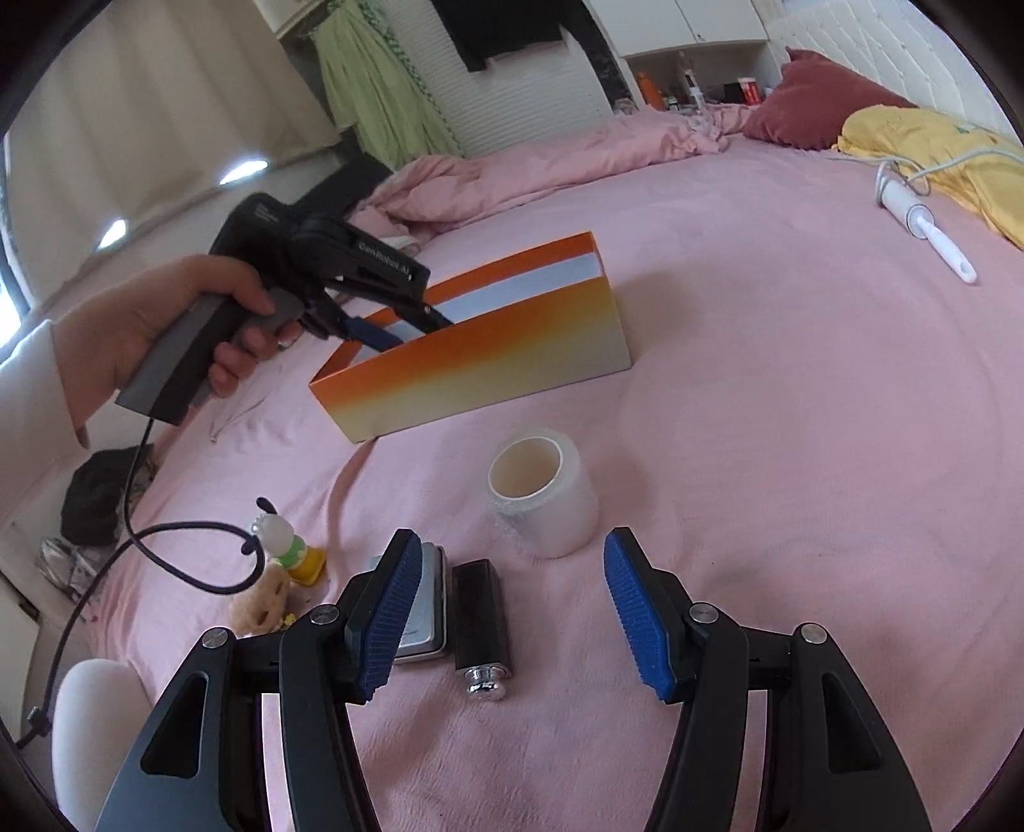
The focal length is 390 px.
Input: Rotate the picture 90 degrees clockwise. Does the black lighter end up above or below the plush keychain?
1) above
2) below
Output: 2
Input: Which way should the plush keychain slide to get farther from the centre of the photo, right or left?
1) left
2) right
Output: 1
